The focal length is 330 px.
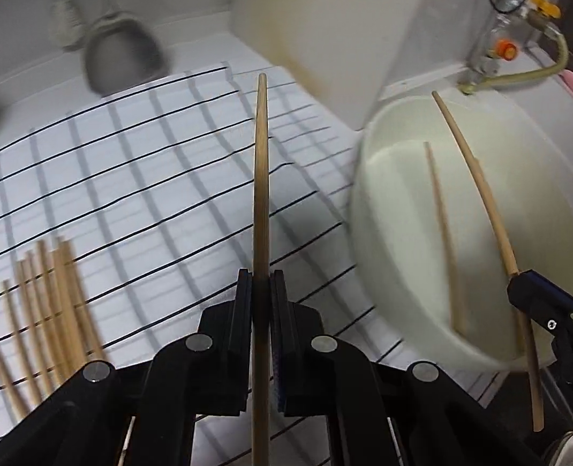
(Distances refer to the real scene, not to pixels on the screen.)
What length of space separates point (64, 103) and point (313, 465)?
45.9cm

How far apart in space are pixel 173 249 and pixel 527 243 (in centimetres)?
38.7

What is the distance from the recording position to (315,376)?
7.5cm

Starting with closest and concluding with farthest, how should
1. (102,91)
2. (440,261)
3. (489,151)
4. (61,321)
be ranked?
(61,321), (440,261), (102,91), (489,151)

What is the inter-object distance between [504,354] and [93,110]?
0.477m

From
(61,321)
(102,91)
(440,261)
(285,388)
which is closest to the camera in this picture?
(285,388)

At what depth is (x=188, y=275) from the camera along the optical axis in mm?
253

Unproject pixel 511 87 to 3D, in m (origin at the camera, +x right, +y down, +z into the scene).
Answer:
(0.421, -0.248, 0.455)

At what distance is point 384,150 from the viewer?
0.329 metres

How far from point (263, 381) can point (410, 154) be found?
299 mm

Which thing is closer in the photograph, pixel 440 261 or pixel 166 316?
pixel 166 316

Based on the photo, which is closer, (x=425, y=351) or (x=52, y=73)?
(x=425, y=351)

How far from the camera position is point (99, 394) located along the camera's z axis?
0.057 meters

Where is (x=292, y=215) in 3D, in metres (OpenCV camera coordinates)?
(0.006, -0.016, 0.296)

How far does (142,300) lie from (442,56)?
507 millimetres

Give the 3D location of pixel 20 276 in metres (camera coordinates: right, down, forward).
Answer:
(-0.225, 0.045, 0.211)

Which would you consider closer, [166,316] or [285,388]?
[285,388]

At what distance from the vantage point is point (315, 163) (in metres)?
0.336

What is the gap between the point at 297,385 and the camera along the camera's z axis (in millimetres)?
71

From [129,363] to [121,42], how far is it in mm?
321

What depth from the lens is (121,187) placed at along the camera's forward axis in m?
0.276

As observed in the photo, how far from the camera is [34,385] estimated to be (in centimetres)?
17.6

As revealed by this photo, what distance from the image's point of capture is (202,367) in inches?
2.89
